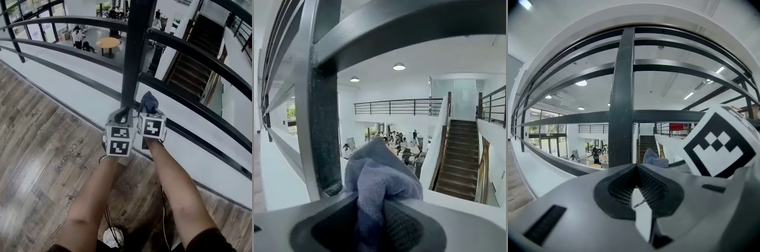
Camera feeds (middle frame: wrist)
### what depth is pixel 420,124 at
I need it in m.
Roughly 6.245 meters from the viewpoint.

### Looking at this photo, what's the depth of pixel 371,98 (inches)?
Approximately 321.7 inches.

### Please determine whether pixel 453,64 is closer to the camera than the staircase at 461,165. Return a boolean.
False

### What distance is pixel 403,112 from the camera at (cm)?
About 689.9 centimeters.

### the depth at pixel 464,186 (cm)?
I'd estimate 287.7 centimeters.

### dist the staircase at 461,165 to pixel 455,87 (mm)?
5050 millimeters

